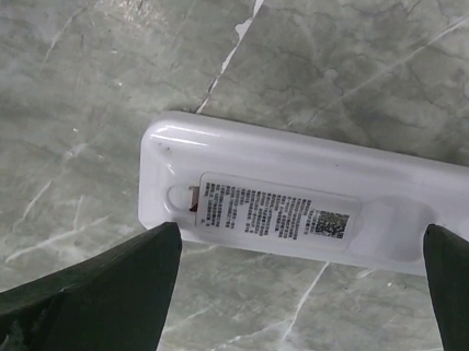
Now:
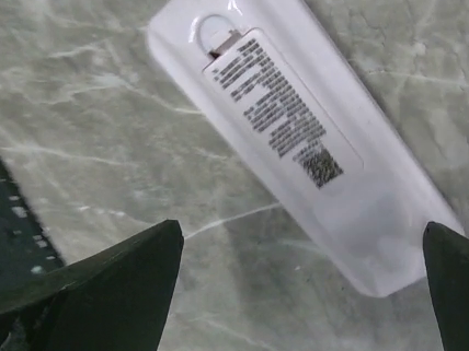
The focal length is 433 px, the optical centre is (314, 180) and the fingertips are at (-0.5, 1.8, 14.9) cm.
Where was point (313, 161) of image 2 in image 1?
[321, 224]
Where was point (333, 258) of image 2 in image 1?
[396, 270]
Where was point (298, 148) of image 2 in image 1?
[302, 224]
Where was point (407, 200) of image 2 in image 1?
[415, 195]
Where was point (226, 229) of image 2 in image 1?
[314, 296]
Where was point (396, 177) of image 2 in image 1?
[391, 187]
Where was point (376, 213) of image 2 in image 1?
[397, 221]
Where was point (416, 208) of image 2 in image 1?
[427, 195]
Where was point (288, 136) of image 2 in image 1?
[288, 221]
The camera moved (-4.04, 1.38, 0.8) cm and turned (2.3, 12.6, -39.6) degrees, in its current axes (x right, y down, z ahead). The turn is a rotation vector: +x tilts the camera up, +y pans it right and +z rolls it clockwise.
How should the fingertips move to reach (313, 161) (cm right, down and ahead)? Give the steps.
In image 1: (321, 224)
Lens distortion: small
Without the rotation = (321, 224) rotated by (-2.3, -12.6, 39.6) degrees = (195, 204)
Shift in x = 195 - 313 = -118 px
Pixels from centre = 195 - 314 = -119 px
Depth = (focal length × move right - pixels from centre × move ahead) / shift = (433 × (-4.04) - (-119) × 0.8) / (-118) = (-1749.32 - (-95.2)) / (-118) = -1654.12 / (-118) = 14.0 cm
Right of the camera = (x - centre x) × depth / focal length = (313 - 314) × 14.0 / 433 = 0.0 cm
Down from the camera = (y - centre y) × depth / focal length = (161 - 180) × 14.0 / 433 = -0.6 cm
Offset = (right, down, depth) - fingertips = (0.0, -0.6, 14.0) - (-0.5, 1.8, 14.9) = (0.5, -2.4, -0.9) cm
If I closed now, would that point be between the fingertips? no
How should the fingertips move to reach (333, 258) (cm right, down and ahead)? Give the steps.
In image 1: (396, 270)
Lens distortion: small
Without the rotation = (396, 270) rotated by (-2.3, -12.6, 39.6) degrees = (225, 287)
Shift in x = 225 - 333 = -108 px
Pixels from centre = 225 - 314 = -89 px
Depth = (focal length × move right - pixels from centre × move ahead) / shift = (433 × (-4.04) - (-89) × 0.8) / (-108) = (-1749.32 - (-71.2)) / (-108) = -1678.12 / (-108) = 15.5 cm
Right of the camera = (x - centre x) × depth / focal length = (333 - 314) × 15.5 / 433 = 0.7 cm
Down from the camera = (y - centre y) × depth / focal length = (258 - 180) × 15.5 / 433 = 2.8 cm
Offset = (right, down, depth) - fingertips = (0.7, 2.8, 15.5) - (-0.5, 1.8, 14.9) = (1.2, 1.0, 0.6) cm
If I closed now, would that point be between the fingertips? maybe
